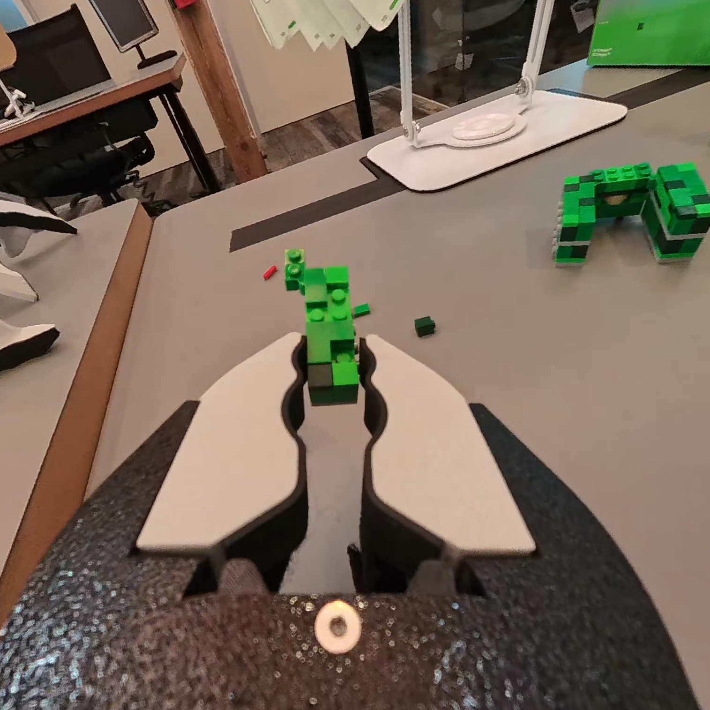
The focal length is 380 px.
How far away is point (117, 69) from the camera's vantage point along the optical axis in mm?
2683

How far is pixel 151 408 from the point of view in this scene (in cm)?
23.9

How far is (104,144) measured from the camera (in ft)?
4.277

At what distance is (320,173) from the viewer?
1.539 feet

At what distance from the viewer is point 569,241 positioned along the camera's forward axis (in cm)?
23.9

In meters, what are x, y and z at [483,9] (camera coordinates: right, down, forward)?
(0.835, -2.266, 2.614)

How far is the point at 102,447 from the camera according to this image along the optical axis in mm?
223

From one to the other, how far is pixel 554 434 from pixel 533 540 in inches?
4.87

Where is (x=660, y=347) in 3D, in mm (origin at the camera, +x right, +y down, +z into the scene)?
(149, -3, 195)

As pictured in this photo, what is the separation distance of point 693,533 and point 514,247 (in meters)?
0.198

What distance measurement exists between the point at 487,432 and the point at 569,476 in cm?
9.9

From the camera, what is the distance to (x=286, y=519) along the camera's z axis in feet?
0.223

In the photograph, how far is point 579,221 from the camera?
22.9 cm

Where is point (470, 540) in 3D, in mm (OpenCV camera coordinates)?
(19, 32, 64)

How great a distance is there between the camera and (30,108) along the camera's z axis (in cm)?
149.7

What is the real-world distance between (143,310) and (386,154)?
319 mm

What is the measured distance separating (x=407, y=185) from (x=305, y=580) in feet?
1.157

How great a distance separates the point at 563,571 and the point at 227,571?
5.3 centimetres
